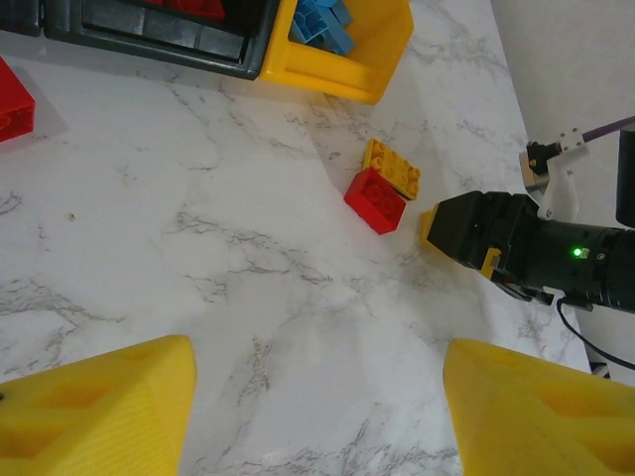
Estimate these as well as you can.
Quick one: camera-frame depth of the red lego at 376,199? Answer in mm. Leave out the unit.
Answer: 320
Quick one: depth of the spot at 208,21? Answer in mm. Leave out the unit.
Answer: 228
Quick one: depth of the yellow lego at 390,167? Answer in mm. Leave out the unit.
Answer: 339
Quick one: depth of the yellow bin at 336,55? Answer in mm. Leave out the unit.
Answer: 316
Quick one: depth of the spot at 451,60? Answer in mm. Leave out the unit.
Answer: 500
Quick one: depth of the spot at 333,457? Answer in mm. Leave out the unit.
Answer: 268
